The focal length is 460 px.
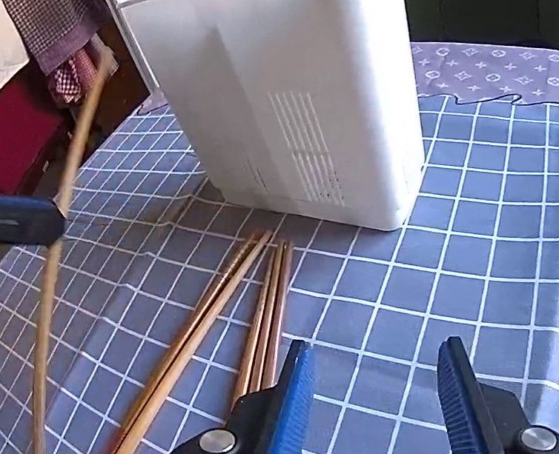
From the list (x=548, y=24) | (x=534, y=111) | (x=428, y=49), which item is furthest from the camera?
(x=548, y=24)

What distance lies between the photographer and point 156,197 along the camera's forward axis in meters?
0.361

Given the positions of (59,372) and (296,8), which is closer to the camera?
(296,8)

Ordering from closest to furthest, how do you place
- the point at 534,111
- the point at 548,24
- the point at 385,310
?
the point at 385,310 → the point at 534,111 → the point at 548,24

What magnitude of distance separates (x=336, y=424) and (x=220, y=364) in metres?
0.073

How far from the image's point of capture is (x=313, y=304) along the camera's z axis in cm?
24.0

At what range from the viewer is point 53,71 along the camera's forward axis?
3.926 ft

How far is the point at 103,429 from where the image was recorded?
0.230 metres

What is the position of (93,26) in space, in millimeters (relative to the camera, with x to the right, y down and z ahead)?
(-562, -574, 1165)

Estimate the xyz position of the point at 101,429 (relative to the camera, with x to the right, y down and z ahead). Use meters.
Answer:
(-0.107, 0.112, 0.230)

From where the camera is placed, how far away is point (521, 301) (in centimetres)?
19.6

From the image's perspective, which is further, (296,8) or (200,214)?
(200,214)

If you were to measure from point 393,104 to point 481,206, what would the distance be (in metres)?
0.092

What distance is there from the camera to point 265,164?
0.260 metres

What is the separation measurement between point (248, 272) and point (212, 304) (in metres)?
0.029

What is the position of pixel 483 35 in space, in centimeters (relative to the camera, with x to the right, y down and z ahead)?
(78.7, -79.0, 159.3)

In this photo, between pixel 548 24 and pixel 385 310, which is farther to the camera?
pixel 548 24

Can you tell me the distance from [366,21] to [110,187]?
0.998 feet

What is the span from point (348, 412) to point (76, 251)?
0.263 m

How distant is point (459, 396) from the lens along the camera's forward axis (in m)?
0.094

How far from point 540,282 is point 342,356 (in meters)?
0.106

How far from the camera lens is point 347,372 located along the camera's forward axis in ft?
0.679

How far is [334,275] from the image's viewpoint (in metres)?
0.249
